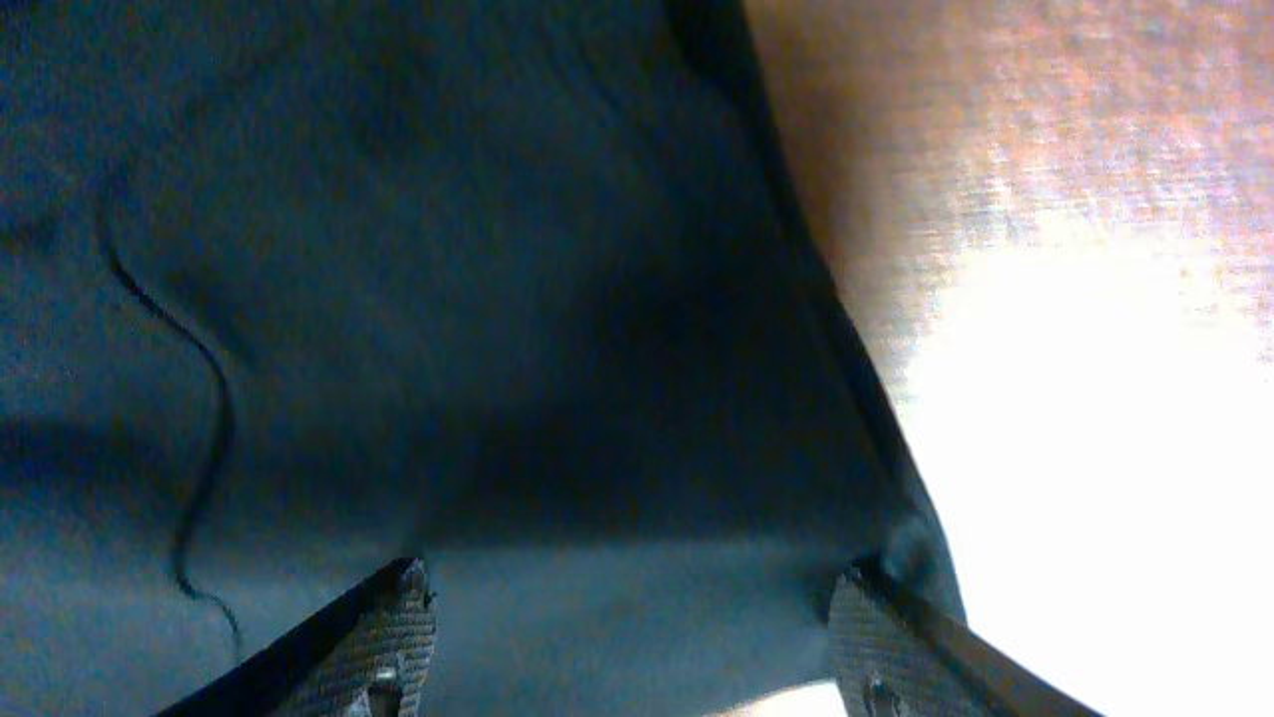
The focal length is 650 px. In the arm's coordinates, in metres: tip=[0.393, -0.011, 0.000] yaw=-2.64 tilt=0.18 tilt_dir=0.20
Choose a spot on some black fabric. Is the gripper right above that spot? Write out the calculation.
Black fabric: at (419, 295)
Where the gripper would land: (631, 585)
Gap right in the picture: about -0.029 m
Gap up in the picture: about 0.043 m
Picture right, in the arm's axes = (cos(yaw), sin(yaw)) = (cos(-2.64), sin(-2.64)) = (-0.877, -0.481)
Picture up, in the arm's axes = (-sin(yaw), cos(yaw)) = (0.481, -0.877)
Move = gap right * picture right + gap up * picture up = -0.029 * (-0.877, -0.481) + 0.043 * (0.481, -0.877) = (0.046, -0.024) m
Goal = tip + move = (0.393, -0.011) + (0.046, -0.024) = (0.439, -0.035) m
Length of the move = sqrt(0.046^2 + (-0.024)^2) = 0.052 m
Lined up (within 0.02 m)? 0.052 >= 0.02, so no
